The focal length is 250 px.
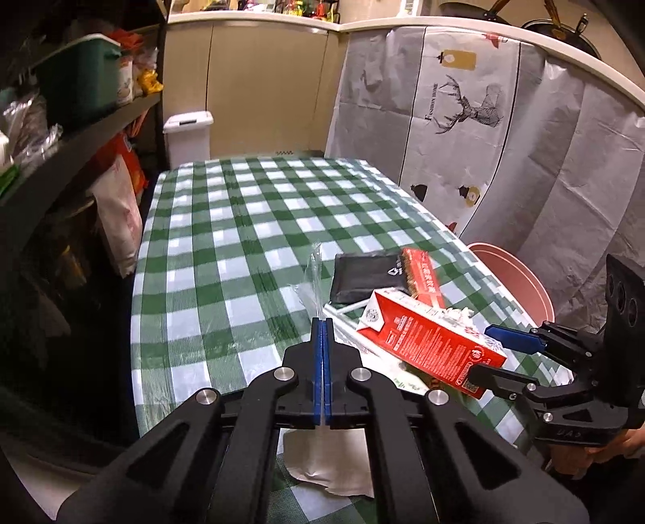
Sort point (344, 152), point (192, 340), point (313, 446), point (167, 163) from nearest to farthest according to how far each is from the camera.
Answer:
point (313, 446)
point (192, 340)
point (167, 163)
point (344, 152)

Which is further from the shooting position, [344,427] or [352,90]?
[352,90]

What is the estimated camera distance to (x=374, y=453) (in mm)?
49

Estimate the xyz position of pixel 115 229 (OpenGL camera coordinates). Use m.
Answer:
(-0.448, 0.072, -0.390)

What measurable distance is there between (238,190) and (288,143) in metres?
0.951

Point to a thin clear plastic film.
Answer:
[313,278]

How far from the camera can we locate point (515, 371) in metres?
0.201

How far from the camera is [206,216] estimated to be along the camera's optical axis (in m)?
0.320

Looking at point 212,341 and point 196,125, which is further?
point 196,125

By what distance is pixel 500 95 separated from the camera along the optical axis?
38.7cm

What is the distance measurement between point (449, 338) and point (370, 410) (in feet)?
0.382

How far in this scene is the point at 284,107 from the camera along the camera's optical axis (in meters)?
1.033

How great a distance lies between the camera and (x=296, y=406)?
0.066 meters

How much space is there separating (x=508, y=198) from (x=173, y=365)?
0.646m

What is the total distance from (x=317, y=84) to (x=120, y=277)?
1.167 m

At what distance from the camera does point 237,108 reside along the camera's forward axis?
0.935m

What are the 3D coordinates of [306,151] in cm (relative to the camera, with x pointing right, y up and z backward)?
(-9.1, 61.7, -127.7)

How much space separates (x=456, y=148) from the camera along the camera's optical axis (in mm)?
568
